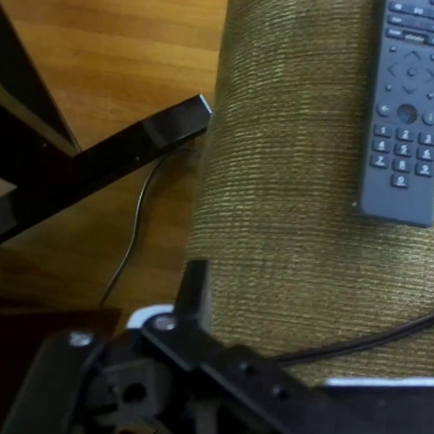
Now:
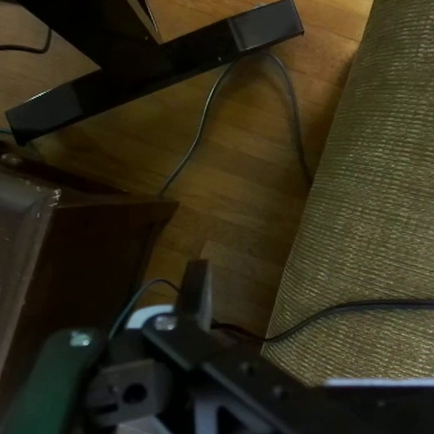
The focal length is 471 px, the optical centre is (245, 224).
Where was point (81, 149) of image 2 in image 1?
[14, 271]
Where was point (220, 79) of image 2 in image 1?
[148, 181]
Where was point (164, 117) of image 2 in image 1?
[96, 226]
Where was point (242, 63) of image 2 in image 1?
[168, 162]
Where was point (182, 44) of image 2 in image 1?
[100, 151]
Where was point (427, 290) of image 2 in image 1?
[299, 341]
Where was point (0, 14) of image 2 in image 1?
out of view
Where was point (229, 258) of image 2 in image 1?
hidden
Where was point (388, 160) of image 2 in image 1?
[236, 202]
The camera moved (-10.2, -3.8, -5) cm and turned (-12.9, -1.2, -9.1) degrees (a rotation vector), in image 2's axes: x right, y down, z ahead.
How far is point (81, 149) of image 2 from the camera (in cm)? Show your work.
Match in image 1: (14, 271)
Lens distortion: small
Corrected for the turn = (14, 271) rotated by (12.9, 1.2, 9.1) degrees = (27, 128)
Shift in x = 27 − 81 = -54 px
Pixels from centre = 27 − 245 = -218 px
Depth = (focal length × move right − pixels from centre × move ahead) / shift = (471 × (-10.2) − (-218) × (-5)) / (-54) = (-4804.2 − 1090) / (-54) = -5894.2 / (-54) = 109.2 cm
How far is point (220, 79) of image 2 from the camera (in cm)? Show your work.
Match in image 1: (148, 181)
Lens distortion: small
Corrected for the turn = (148, 181) rotated by (12.9, 1.2, 9.1) degrees = (171, 56)
Shift in x = 171 − 220 = -49 px
Pixels from centre = 171 − 245 = -74 px
Depth = (focal length × move right − pixels from centre × move ahead) / shift = (471 × (-10.2) − (-74) × (-5)) / (-49) = (-4804.2 − 370) / (-49) = -5174.2 / (-49) = 105.6 cm
